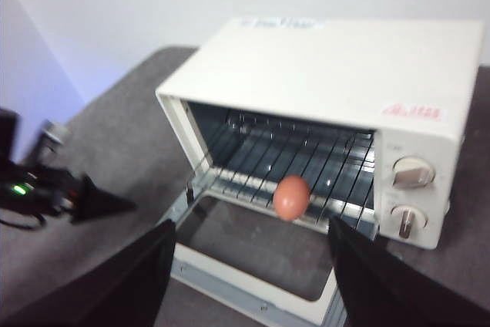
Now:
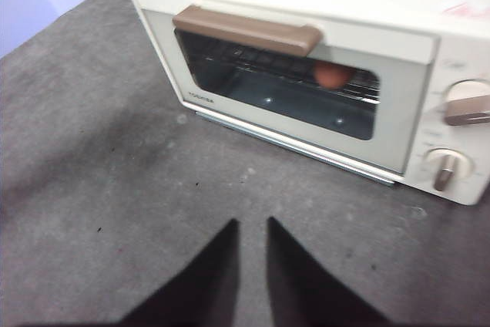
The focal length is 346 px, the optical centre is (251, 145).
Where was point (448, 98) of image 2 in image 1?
[395, 170]
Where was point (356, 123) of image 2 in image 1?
[340, 185]
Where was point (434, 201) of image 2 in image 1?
[407, 247]
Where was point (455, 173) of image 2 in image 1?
[413, 225]
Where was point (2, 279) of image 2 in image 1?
out of view
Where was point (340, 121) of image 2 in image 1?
[327, 183]
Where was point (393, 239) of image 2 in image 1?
hidden
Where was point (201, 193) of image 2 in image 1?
[217, 251]
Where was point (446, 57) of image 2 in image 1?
[389, 142]
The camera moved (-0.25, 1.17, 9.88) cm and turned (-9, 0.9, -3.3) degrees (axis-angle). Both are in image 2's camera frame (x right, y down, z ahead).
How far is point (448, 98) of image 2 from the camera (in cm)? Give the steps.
Same point in image 1: (395, 170)
Lens distortion: small
Without the rotation = (395, 170) rotated by (9, -0.9, 3.3) degrees = (388, 124)
Parallax in x = 388 - 448 = -60 px
Pixels from centre = 388 - 251 = 137 px
Depth = (focal length * move right - pixels from centre * move ahead) / parallax = (346 * (-0.25) - 137 * 9.88) / (-60) = (-86.5 - 1353.56) / (-60) = -1440.06 / (-60) = 24.0 cm
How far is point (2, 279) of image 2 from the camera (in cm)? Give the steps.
Same point in image 1: out of view, so can't triangulate
Depth by eye ≈ 38.3 cm
